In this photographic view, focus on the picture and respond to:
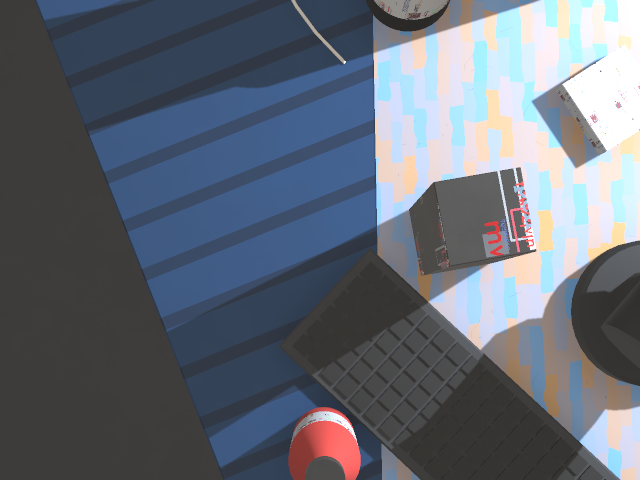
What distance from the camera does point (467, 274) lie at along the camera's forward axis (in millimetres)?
952

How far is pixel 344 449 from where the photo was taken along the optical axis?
2.551 ft

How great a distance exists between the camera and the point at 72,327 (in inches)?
61.52

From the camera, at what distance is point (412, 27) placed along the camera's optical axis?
955 mm

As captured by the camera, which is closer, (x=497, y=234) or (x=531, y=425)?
(x=497, y=234)

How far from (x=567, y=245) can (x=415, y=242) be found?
15.0cm

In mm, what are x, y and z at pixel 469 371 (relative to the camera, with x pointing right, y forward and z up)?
(143, 929, -126)

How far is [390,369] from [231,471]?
0.601 feet

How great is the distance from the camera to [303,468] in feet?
2.516

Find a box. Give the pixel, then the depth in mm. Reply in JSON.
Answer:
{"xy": [606, 99], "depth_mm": 937}

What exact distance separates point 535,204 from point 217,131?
0.322 meters

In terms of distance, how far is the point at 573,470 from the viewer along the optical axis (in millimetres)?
922

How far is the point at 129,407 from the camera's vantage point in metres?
1.554

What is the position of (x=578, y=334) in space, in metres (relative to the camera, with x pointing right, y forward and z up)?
(0.247, 0.929, -0.090)

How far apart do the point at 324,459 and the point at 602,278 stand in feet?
1.168

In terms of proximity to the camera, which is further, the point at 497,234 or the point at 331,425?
the point at 331,425

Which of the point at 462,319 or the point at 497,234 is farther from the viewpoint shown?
the point at 462,319

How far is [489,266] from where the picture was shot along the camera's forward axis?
3.124 ft
